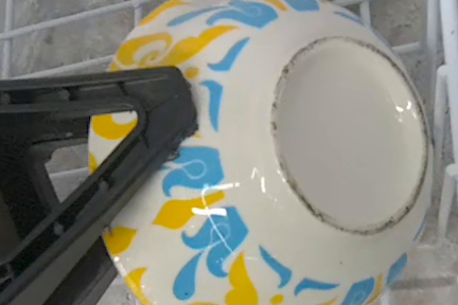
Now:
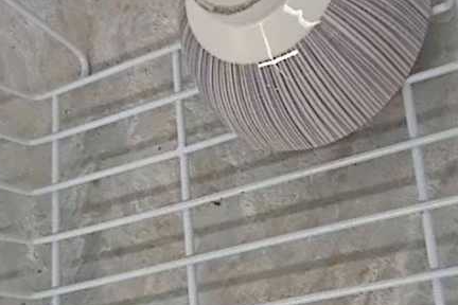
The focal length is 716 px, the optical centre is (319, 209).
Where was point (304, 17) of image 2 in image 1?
out of view
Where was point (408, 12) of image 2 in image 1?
out of view
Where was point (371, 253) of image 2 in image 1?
hidden
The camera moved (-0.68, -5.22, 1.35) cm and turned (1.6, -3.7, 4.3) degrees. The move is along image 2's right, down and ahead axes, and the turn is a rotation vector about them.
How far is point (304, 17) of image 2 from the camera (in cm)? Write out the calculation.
In image 1: out of view, so can't triangulate
Depth ≈ 26.3 cm
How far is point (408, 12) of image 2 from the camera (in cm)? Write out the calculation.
In image 1: out of view, so can't triangulate
Depth ≈ 27.6 cm
